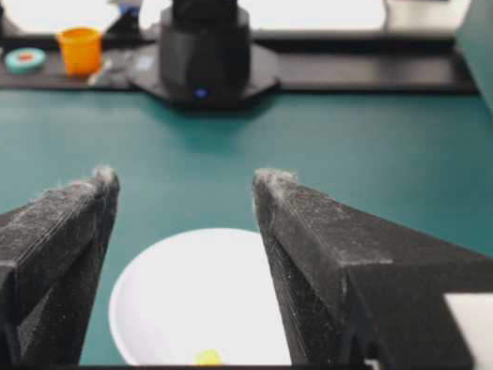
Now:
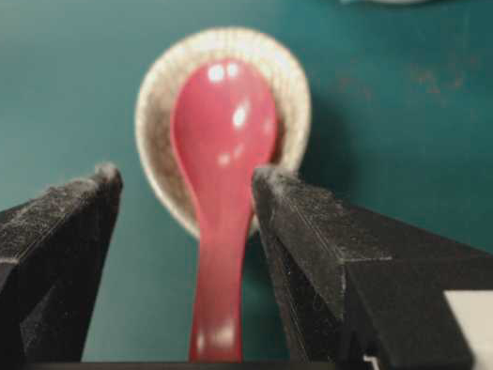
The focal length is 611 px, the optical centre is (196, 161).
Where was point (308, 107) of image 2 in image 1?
out of view
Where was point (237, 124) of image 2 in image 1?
out of view
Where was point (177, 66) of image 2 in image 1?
out of view
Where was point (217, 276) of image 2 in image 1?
out of view
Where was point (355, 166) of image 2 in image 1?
out of view
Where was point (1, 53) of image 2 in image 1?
out of view
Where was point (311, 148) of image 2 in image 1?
out of view
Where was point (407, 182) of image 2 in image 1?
out of view
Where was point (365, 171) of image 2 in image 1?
out of view
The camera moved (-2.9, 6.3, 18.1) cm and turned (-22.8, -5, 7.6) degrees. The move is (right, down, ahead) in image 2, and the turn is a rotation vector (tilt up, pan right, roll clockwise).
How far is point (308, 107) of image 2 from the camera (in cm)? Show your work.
In image 1: out of view, so can't triangulate
Estimated depth ~ 21.0 cm
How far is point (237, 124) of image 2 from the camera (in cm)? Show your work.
In image 1: out of view, so can't triangulate
Estimated depth ~ 22.3 cm
